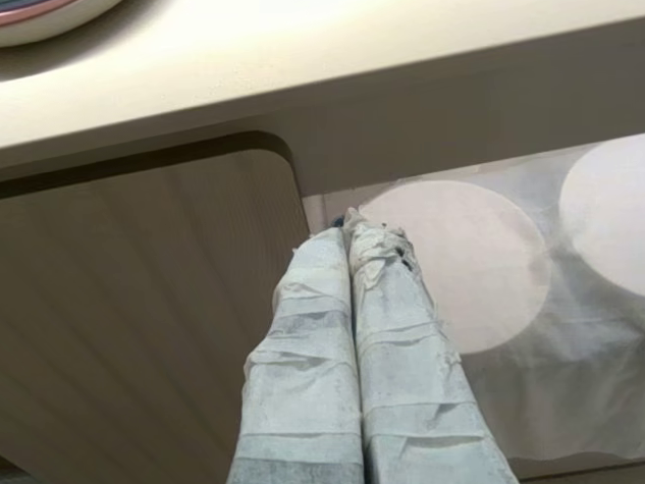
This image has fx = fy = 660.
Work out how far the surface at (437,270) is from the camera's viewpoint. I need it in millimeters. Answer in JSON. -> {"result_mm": 754}
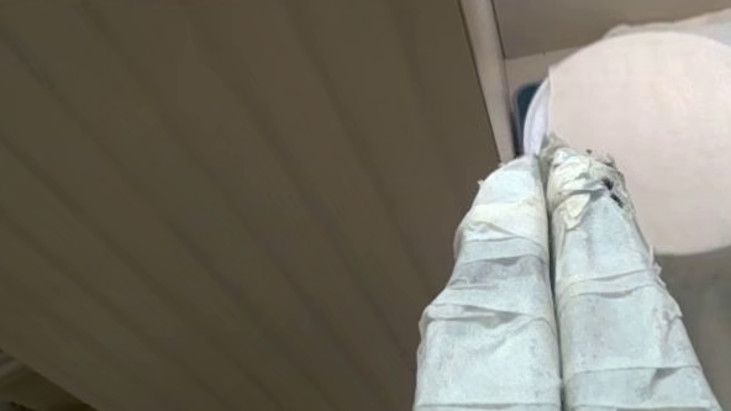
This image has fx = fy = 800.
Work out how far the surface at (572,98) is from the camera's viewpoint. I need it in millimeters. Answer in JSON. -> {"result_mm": 703}
